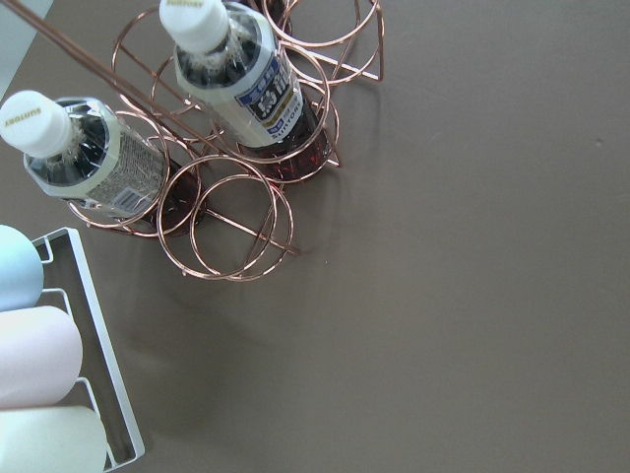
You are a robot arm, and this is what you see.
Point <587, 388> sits 36.9 centimetres from the camera.
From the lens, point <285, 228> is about 42.5 centimetres away.
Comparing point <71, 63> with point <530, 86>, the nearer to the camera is point <530, 86>.
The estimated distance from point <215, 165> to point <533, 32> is 31.4 centimetres.
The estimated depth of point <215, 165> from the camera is 44.2 centimetres.
